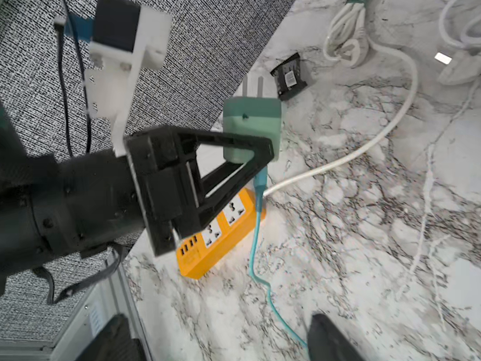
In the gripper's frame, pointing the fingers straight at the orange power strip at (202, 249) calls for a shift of 2.9 cm left and 22.1 cm down.
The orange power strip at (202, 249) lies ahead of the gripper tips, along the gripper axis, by 28.9 cm.
